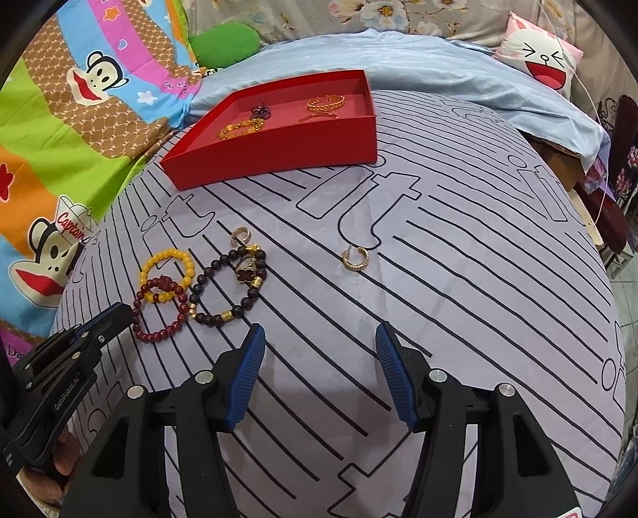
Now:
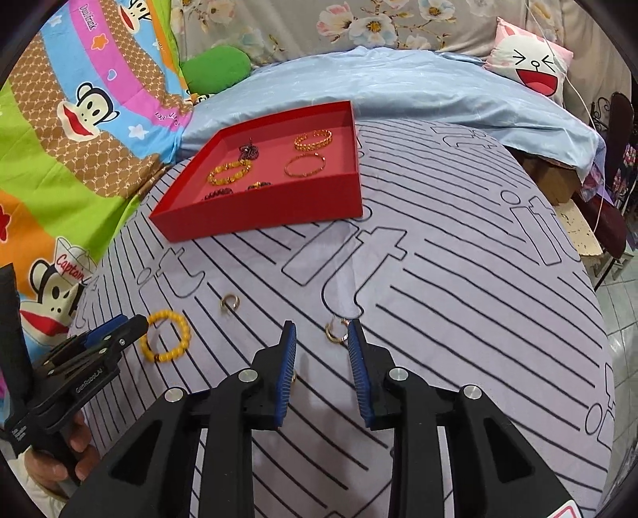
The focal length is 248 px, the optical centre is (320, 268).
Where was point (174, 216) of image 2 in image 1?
[186, 160]
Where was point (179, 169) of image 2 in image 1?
[188, 129]
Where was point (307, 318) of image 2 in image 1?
[323, 247]
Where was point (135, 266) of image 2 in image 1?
[140, 216]
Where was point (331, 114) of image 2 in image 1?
[344, 81]
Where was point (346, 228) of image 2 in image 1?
[361, 171]
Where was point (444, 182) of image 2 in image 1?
[453, 142]
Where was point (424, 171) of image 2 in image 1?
[434, 132]
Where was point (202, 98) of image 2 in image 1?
[211, 71]
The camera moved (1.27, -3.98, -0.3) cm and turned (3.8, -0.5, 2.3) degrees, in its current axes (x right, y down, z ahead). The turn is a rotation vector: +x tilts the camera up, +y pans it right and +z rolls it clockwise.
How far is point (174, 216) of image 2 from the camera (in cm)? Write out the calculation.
In image 1: (186, 160)
Lens distortion: too large to triangulate
Estimated depth ≈ 23.3 cm
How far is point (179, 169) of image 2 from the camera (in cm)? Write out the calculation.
In image 1: (188, 129)
Lens distortion: too large to triangulate
Estimated depth ≈ 43.0 cm
